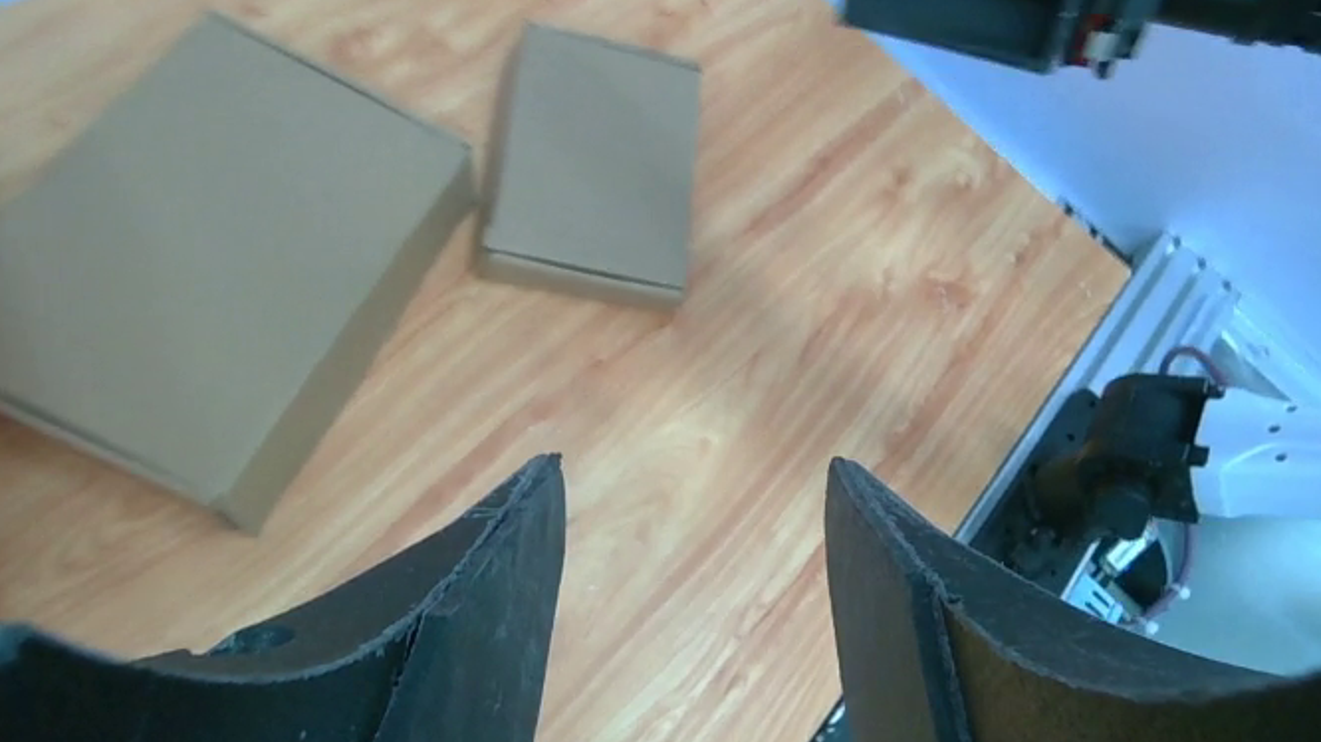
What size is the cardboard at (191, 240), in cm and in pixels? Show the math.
Physical size ≈ 25.8 cm
Edges: (64, 439), (307, 62)
Size in the image = sqrt((307 - 64)^2 + (439 - 62)^2) = 449 px
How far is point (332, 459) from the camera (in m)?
0.506
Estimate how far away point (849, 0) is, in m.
0.300
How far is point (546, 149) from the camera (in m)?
0.588
